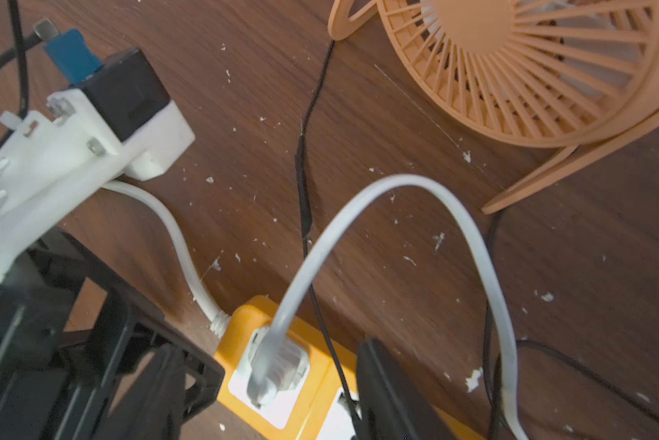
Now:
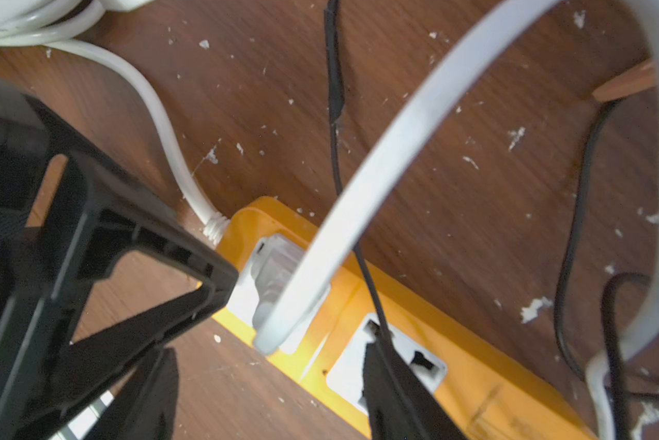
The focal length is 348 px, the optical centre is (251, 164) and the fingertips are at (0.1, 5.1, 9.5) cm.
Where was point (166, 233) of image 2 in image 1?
[173, 338]
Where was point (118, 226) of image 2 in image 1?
[142, 335]
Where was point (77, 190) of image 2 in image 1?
[119, 312]
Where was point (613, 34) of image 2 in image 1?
[491, 166]
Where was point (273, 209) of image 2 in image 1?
[264, 305]
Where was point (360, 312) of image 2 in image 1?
[334, 387]
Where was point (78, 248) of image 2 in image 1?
[119, 352]
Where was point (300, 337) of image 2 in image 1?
[288, 413]
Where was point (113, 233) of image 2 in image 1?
[138, 339]
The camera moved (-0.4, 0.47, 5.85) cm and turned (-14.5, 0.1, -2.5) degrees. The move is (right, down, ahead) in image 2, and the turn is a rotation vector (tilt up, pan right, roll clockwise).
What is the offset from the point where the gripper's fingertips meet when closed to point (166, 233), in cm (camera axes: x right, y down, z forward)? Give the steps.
Same point in image 1: (173, 338)
Lens distortion: small
Corrected for the turn = (173, 338) rotated by (14.5, -0.1, 2.5) degrees = (174, 235)
Parallax in x = 174 - 166 = 8 px, too small to triangulate
Depth by eye ≈ 10.1 cm
Right of the camera = (x - centre x) * depth / focal length = (166 - 251) * 10.1 / 348 = -2.5 cm
Down from the camera = (y - centre y) * depth / focal length = (233 - 164) * 10.1 / 348 = 2.0 cm
Offset = (right, down, depth) - fingertips = (-2.5, 2.0, 10.1) - (0.1, 5.1, 9.5) = (-2.6, -3.1, 0.6) cm
Would closing now pinch that exact spot? no
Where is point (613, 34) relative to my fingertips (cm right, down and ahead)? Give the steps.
Same point in image 1: (491, 166)
Lens distortion: small
Corrected for the turn = (491, 166) rotated by (14.5, -0.1, 2.5) degrees = (498, 87)
Parallax in x = 498 - 613 = -115 px
Pixels from centre = 498 - 251 = 247 px
Depth = (focal length * move right - pixels from centre * move ahead) / parallax = (348 * (-0.4) - 247 * 5.85) / (-115) = (-139.2 - 1444.95) / (-115) = -1584.15 / (-115) = 13.8 cm
Right of the camera ≈ 14.4 cm
Down from the camera ≈ -4.8 cm
Offset = (right, down, depth) - fingertips = (14.4, -4.8, 13.8) - (0.1, 5.1, 9.5) = (14.3, -9.9, 4.3) cm
Would closing now pinch that exact spot? no
